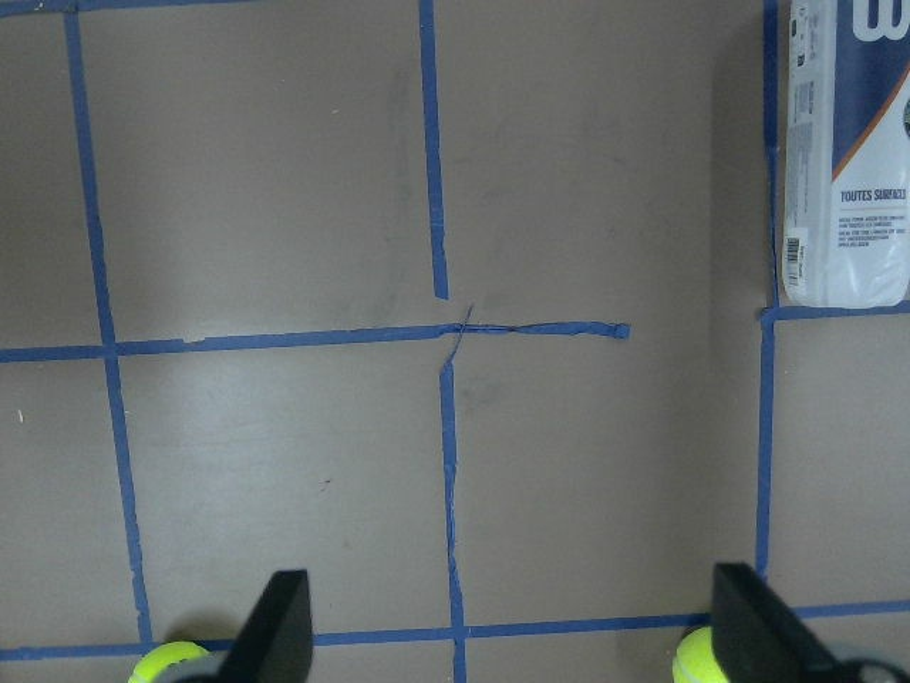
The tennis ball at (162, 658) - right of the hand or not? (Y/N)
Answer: N
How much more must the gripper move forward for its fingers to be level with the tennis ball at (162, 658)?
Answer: The tennis ball at (162, 658) is 0.296 metres ahead.
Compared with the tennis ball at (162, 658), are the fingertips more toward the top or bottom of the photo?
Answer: The fingertips are closer to the top edge than the tennis ball at (162, 658).
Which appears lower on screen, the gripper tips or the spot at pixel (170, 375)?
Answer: In the photo, the gripper tips appear lower than the spot at pixel (170, 375).
